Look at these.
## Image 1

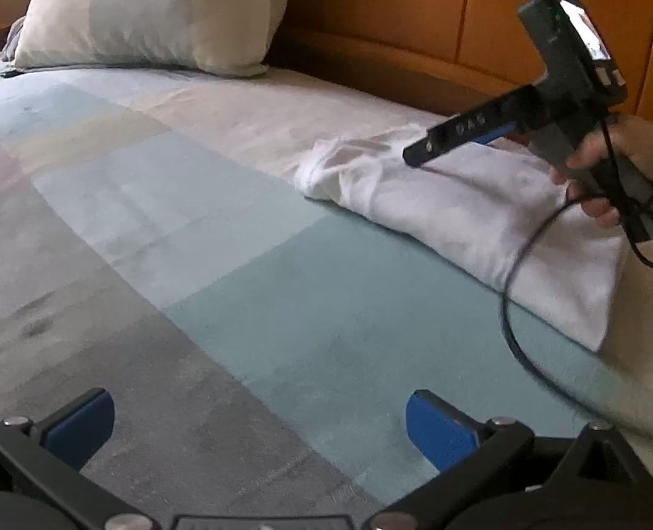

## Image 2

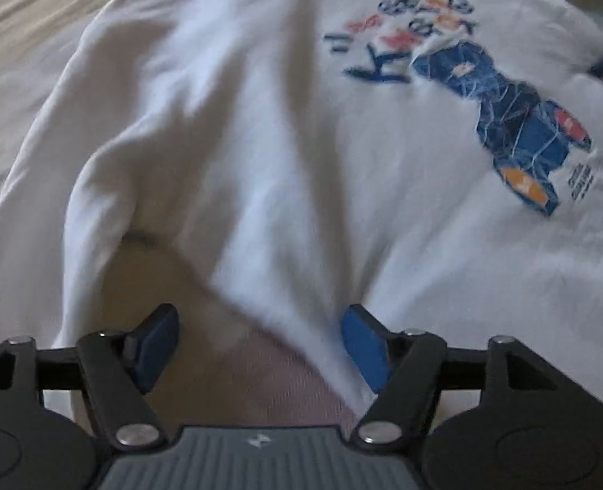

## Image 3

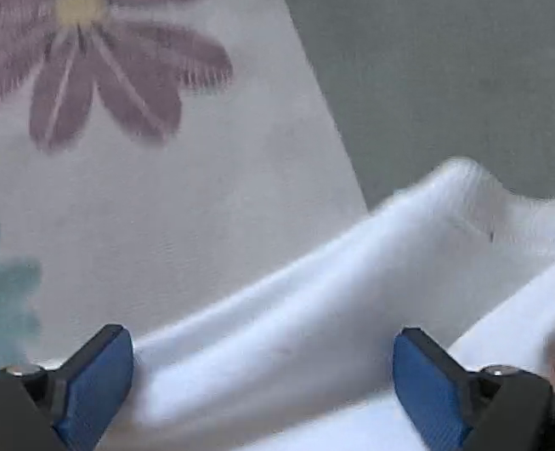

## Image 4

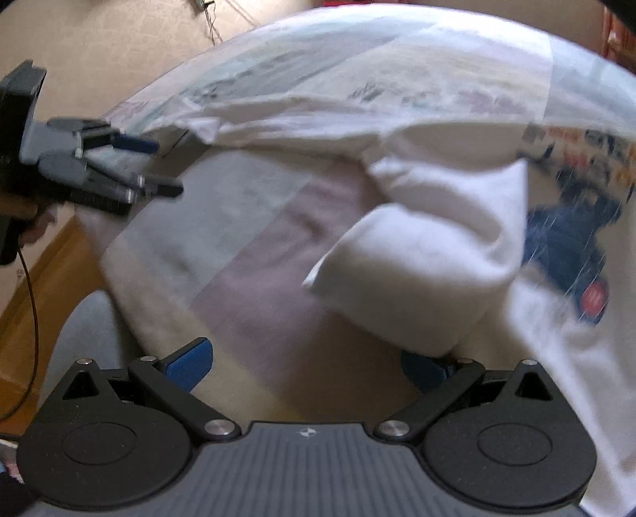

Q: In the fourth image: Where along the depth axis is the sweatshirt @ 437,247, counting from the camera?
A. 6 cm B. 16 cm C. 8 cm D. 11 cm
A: D
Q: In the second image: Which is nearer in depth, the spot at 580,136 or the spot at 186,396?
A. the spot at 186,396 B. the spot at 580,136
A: A
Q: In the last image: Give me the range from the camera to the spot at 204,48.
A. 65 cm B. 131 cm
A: B
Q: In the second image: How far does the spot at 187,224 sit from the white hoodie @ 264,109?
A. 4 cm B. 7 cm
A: B
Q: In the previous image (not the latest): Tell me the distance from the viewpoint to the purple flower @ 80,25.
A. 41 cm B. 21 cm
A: B
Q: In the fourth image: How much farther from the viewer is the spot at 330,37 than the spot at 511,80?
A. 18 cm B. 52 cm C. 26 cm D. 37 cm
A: C
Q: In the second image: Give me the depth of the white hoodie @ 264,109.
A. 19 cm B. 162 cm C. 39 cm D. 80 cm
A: A
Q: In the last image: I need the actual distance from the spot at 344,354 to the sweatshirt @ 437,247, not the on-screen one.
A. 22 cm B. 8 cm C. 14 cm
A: B
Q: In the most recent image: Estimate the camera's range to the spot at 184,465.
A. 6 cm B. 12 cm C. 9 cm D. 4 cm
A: D
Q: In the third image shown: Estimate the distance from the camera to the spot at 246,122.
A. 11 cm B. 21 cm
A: B
